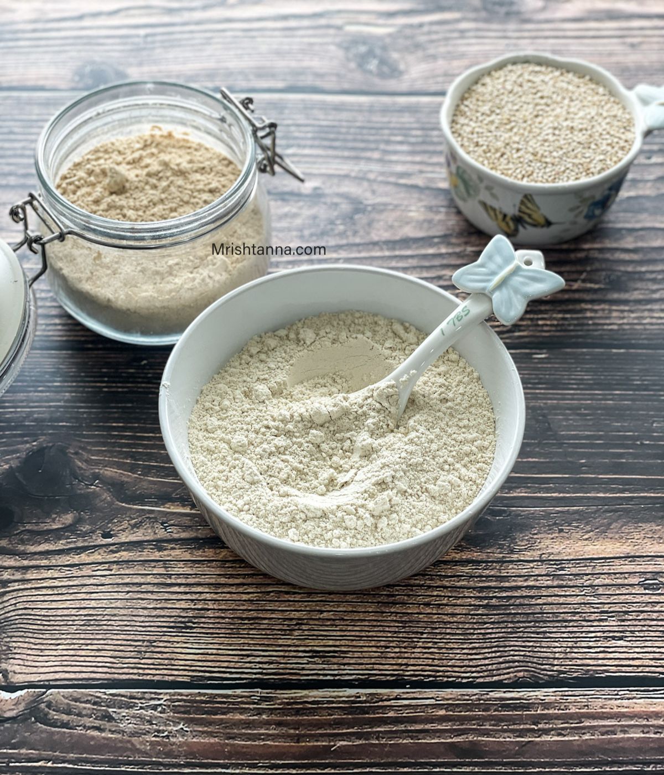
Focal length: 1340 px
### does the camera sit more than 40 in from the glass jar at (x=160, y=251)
No

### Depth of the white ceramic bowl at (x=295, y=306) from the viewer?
~23.2 in

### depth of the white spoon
~21.6 in

